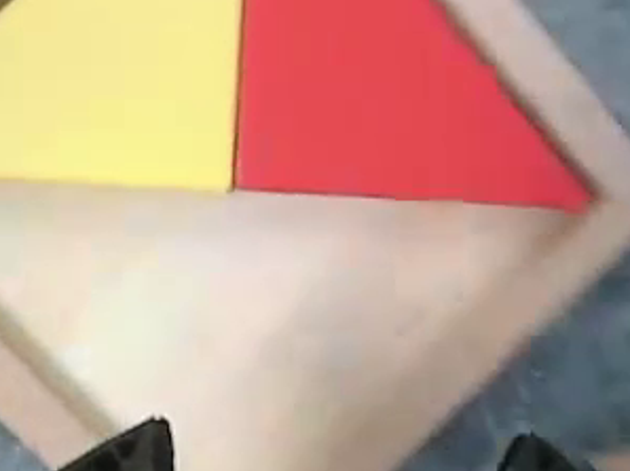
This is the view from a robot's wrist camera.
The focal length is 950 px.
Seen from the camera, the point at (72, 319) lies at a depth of 17.5 cm.
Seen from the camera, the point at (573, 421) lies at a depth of 19.5 cm.
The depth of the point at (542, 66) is 18.8 cm.
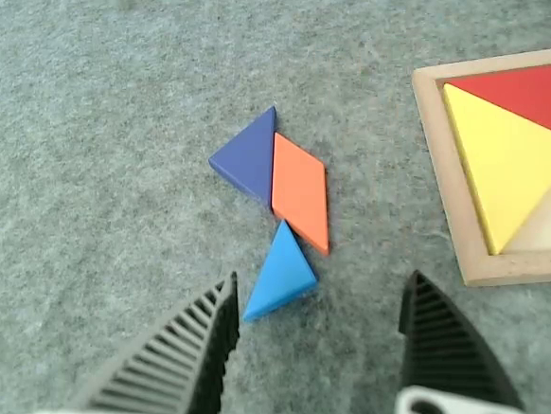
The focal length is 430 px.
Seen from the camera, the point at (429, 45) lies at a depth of 24.1 cm.
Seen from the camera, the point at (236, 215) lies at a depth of 20.9 cm.
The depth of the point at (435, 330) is 9.8 cm.
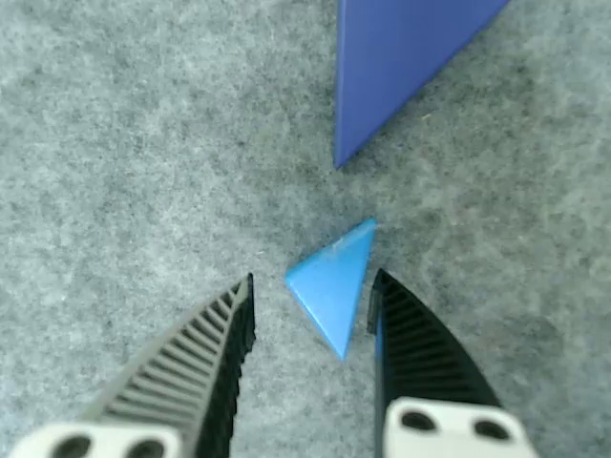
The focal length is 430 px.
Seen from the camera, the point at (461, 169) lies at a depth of 13.7 cm.
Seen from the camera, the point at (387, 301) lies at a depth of 11.7 cm.
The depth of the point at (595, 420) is 15.8 cm.
